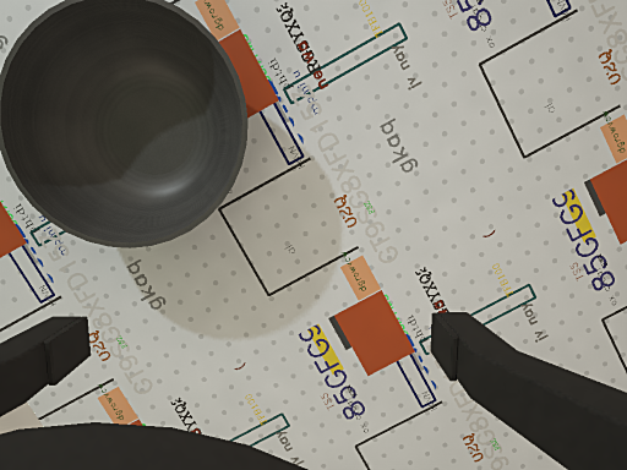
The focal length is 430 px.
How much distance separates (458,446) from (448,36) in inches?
10.80

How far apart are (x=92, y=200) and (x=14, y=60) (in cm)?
8.1

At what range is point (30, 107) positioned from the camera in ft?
0.786

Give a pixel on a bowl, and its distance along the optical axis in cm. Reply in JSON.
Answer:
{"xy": [121, 120], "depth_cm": 26.9}

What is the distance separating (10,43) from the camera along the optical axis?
0.267 m

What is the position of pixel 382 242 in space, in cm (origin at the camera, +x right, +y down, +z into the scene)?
(4.6, 0.5, 28.4)

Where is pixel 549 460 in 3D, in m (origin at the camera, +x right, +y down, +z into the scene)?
(0.166, 0.159, 0.303)

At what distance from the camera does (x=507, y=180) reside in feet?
0.917

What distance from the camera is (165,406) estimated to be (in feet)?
0.972

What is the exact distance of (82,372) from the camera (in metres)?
0.293

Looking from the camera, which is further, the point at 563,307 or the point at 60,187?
the point at 563,307

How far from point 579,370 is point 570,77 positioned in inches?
7.67

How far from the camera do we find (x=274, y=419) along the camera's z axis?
298 mm

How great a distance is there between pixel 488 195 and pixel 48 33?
27.1 centimetres

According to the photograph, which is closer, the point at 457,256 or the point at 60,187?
the point at 60,187

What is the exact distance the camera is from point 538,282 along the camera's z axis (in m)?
0.288

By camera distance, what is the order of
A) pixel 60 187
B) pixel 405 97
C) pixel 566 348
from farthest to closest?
pixel 566 348
pixel 405 97
pixel 60 187

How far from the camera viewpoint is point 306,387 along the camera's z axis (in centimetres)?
29.5
